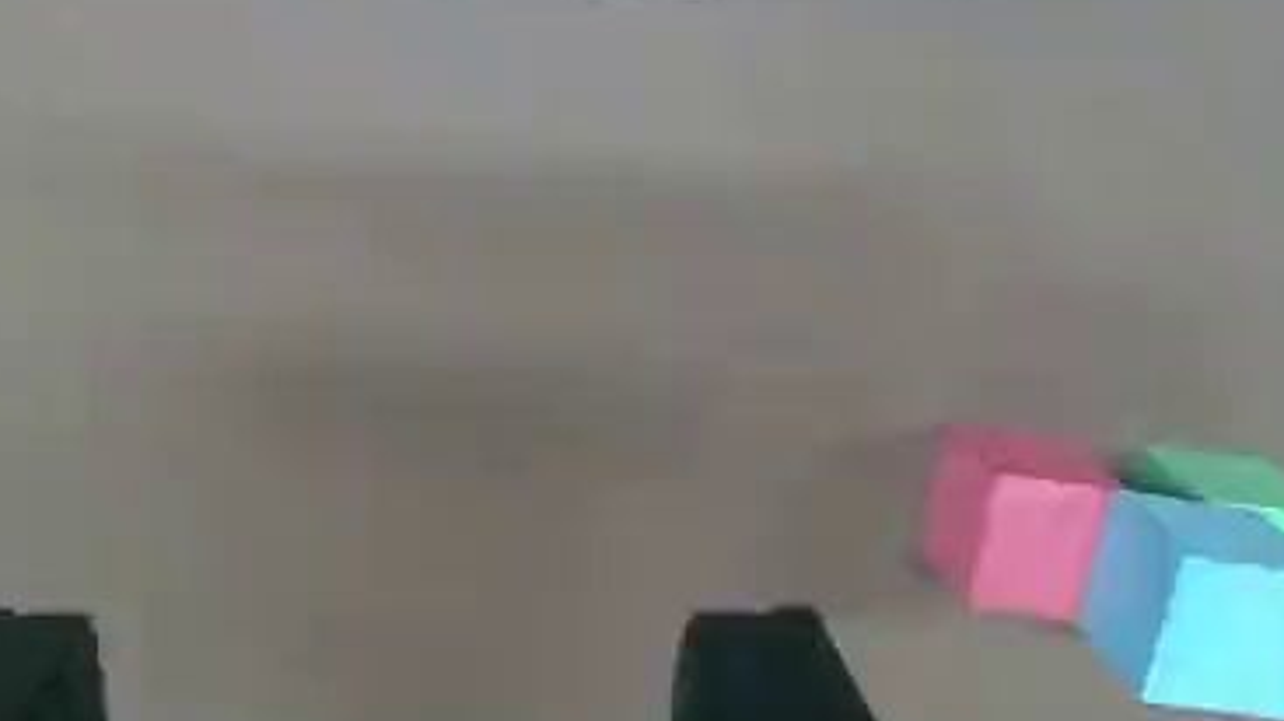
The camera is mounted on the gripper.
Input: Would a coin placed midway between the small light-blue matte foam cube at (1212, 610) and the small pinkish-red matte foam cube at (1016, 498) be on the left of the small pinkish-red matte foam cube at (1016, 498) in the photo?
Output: no
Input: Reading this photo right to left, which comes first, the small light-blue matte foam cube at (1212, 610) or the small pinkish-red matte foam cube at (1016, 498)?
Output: the small light-blue matte foam cube
